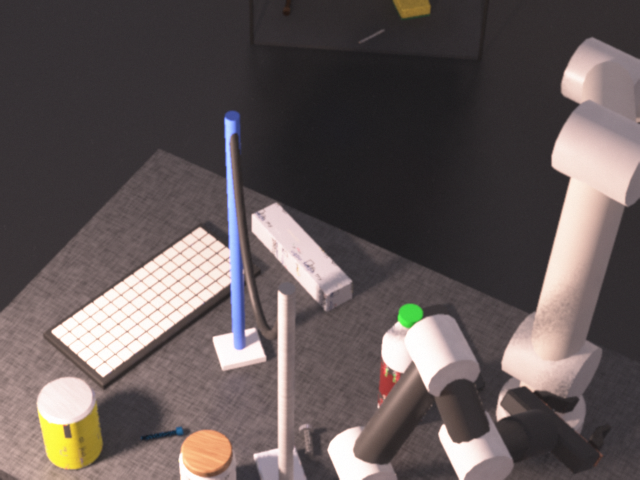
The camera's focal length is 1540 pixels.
Prompt: Camera distance of the box at (302, 256)? No need to be exact. Spell it out.
Response: seven feet

Prompt: Camera distance of the can at (70, 422)? No need to be exact. Spell it out.
Response: six feet

Prompt: Camera distance of the jar at (207, 457)? No need to be exact. Spell it out.
Response: six feet

Prompt: Camera distance of the spot at (269, 185)? No need to be exact. Spell it out.
Response: eleven feet

Prompt: Camera distance of the spot at (68, 322)? No need to be exact. Spell it out.
Response: seven feet

